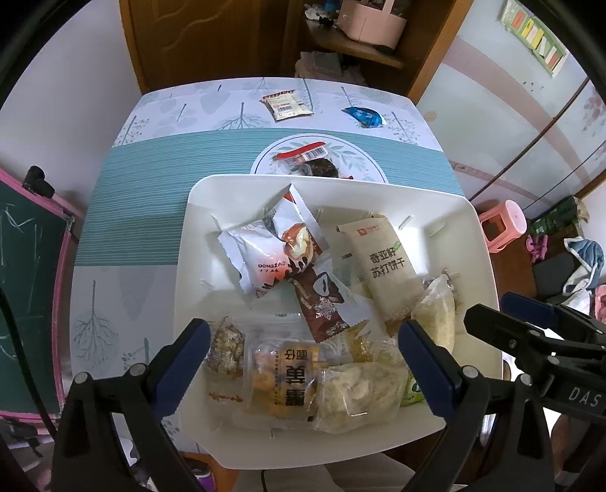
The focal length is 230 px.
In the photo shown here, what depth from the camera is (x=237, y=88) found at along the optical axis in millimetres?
375

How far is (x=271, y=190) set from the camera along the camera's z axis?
21.5cm

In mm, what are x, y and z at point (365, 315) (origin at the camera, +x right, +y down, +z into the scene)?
(63, 58, 221)

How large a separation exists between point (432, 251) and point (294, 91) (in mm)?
373

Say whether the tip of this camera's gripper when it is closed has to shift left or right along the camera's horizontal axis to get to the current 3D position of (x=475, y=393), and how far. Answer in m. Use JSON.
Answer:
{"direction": "right", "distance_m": 0.057}

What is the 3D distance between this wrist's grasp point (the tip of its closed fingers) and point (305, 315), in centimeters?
7.5

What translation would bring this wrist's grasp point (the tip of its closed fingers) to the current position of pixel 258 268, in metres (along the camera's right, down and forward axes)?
(-0.037, -0.024, 0.070)

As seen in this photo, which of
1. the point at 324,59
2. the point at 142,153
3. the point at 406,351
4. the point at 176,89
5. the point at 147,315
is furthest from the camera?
the point at 324,59

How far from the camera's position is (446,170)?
0.372 meters

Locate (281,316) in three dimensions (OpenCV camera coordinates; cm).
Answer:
(-1.8, 5.6, 21.0)

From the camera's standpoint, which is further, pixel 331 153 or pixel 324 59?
pixel 324 59

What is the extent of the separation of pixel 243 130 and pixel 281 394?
36.9 cm

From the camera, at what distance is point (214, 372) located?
0.620 ft

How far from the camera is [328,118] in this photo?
36.7 centimetres

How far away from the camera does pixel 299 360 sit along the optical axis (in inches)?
7.34

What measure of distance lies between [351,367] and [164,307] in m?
0.209

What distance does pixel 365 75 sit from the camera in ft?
2.522

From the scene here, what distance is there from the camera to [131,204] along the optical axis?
0.863 ft

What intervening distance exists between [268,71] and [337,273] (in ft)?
4.247

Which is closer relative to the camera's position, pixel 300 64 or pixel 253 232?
pixel 253 232

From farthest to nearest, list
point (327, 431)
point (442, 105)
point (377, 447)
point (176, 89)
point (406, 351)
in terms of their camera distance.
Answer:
point (442, 105) > point (176, 89) > point (327, 431) > point (377, 447) > point (406, 351)

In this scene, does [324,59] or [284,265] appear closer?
[284,265]

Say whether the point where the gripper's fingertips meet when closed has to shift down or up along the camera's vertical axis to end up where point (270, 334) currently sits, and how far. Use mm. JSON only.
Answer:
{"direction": "down", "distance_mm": 34}

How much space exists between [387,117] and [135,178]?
48.1 cm

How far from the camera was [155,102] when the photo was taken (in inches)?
13.46

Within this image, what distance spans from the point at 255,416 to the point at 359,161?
36.3cm

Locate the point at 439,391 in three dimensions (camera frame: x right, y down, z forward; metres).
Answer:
(0.050, 0.049, 0.064)
